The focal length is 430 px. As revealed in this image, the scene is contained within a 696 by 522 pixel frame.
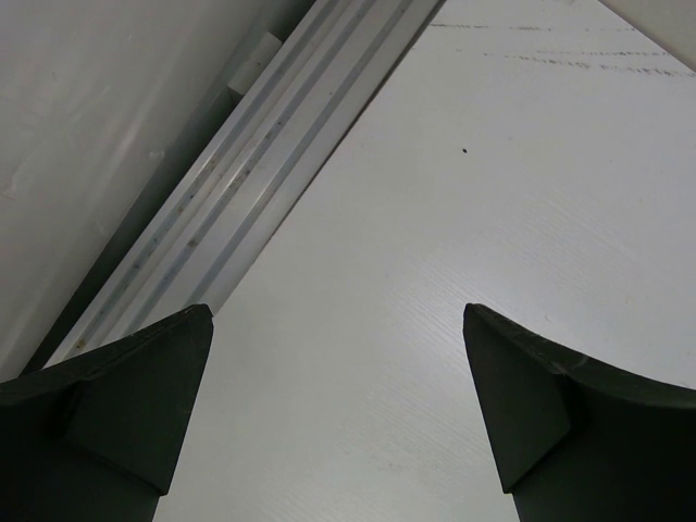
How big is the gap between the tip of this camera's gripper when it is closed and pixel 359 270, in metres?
0.231

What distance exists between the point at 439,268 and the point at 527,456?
0.295 m

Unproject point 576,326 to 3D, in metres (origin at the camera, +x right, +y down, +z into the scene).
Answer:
(0.210, 0.056, 0.394)

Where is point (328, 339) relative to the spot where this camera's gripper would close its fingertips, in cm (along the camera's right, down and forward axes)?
(-1.4, 4.7, 22.3)

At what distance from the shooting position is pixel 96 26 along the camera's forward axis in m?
0.253

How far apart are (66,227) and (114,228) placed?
71 millimetres

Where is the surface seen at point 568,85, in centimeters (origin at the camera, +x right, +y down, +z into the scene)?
(21.3, -17.8, 41.3)

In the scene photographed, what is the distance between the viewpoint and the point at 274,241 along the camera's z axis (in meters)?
0.375

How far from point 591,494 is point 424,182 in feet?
1.117

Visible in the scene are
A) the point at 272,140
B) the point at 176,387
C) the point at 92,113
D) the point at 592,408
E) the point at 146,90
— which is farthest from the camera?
the point at 272,140

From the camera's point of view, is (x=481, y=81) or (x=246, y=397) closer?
(x=246, y=397)

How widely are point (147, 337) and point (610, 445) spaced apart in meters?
0.104

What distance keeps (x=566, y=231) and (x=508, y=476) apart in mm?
345

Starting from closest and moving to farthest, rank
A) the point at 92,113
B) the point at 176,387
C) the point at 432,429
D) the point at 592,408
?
the point at 592,408 < the point at 176,387 < the point at 92,113 < the point at 432,429

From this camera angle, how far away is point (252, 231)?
0.387m

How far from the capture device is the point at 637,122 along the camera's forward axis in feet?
1.368

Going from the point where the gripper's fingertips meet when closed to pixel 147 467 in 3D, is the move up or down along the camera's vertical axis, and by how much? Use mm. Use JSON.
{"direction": "down", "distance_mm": 33}

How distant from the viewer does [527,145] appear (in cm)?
40.4

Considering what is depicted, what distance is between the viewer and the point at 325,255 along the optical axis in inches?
14.90

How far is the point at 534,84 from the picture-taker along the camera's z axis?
410mm

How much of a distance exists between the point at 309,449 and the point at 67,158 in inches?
11.50

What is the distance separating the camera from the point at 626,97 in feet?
1.371

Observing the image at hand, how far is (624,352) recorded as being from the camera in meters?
0.396

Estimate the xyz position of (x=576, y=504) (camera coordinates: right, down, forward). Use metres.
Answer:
(0.042, 0.044, 0.079)

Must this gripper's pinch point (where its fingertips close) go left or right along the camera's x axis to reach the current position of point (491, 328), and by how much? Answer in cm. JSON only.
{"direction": "right", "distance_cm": 4.6}

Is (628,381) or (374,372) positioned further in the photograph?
(374,372)

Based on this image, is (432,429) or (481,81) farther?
(481,81)
